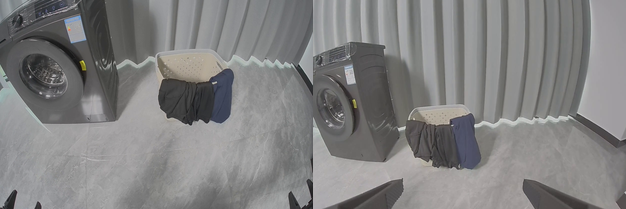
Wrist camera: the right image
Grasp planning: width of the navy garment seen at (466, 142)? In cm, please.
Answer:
11.9 centimeters
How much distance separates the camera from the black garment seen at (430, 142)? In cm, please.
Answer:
72.2 centimeters
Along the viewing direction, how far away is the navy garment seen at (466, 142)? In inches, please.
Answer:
29.4 inches
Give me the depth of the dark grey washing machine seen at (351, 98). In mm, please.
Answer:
651 millimeters
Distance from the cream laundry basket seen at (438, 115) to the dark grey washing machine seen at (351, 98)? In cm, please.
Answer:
60.5 centimeters
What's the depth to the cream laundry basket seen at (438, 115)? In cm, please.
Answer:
97.4 centimeters
